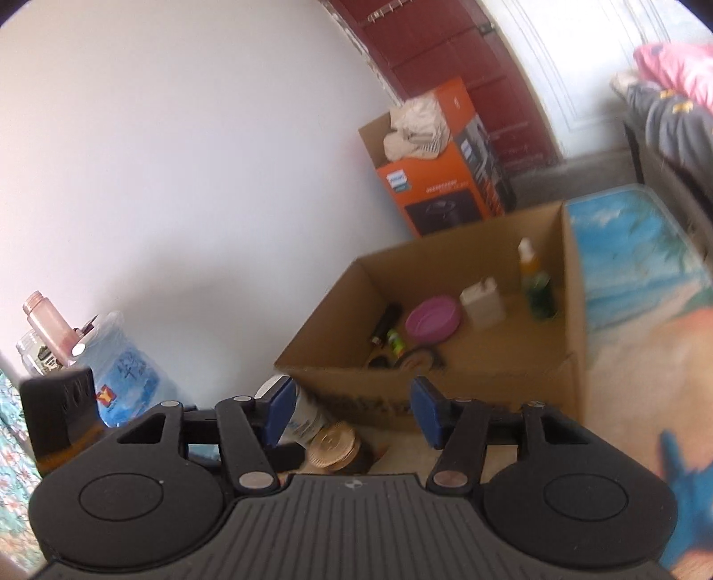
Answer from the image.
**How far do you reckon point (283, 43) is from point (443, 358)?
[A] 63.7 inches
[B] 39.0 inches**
A

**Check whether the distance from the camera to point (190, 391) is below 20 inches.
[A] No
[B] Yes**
A

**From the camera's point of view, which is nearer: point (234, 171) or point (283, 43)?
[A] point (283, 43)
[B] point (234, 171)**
B

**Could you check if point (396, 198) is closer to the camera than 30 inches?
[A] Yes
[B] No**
B

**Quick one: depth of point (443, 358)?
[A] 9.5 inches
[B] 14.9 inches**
B

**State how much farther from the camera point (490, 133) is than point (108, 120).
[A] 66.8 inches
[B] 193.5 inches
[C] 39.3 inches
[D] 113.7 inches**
C

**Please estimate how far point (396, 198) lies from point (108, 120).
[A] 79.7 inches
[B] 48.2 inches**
B

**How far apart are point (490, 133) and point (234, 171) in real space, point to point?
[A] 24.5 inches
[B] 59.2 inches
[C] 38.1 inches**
B

